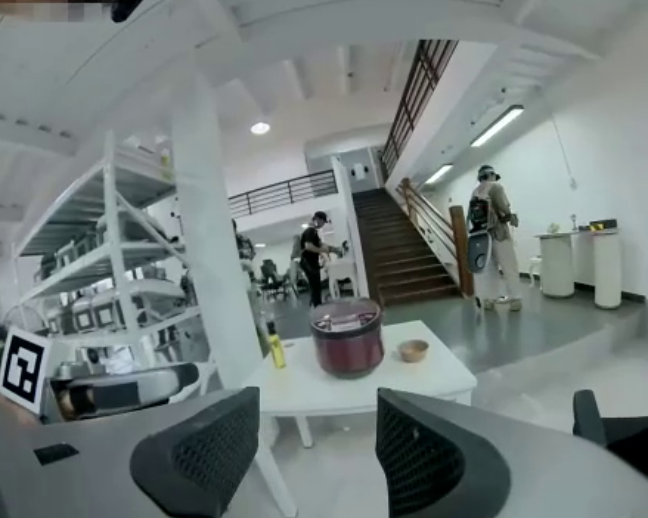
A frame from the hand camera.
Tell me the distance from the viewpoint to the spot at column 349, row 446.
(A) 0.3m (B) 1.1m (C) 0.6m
B
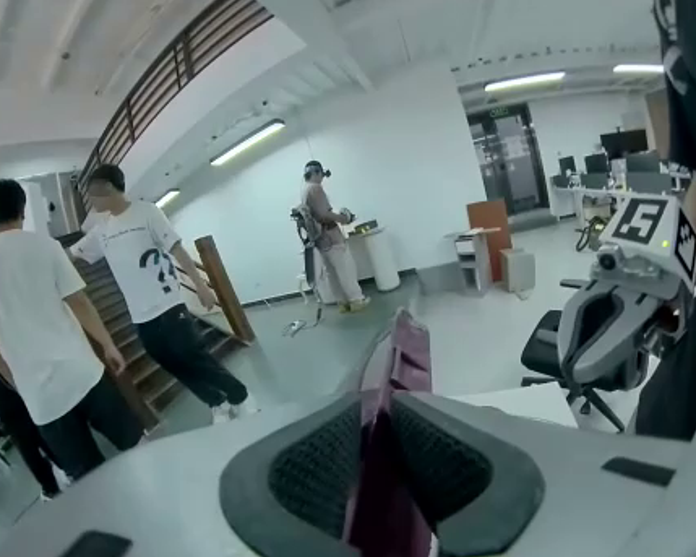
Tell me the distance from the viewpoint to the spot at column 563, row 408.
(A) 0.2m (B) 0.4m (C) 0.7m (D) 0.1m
B
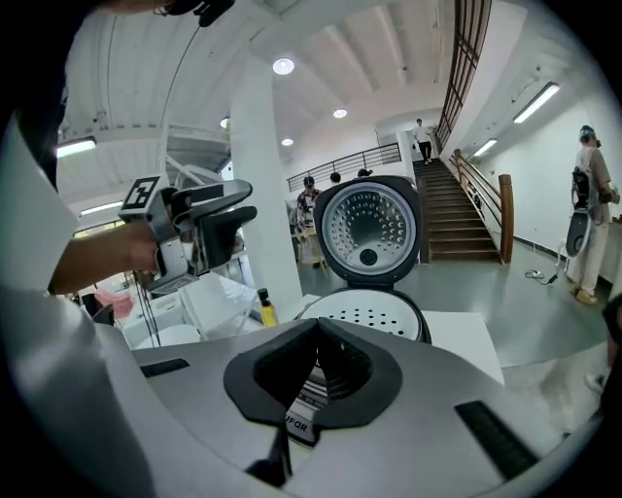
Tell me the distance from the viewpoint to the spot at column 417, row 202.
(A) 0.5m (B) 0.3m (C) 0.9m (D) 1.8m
B
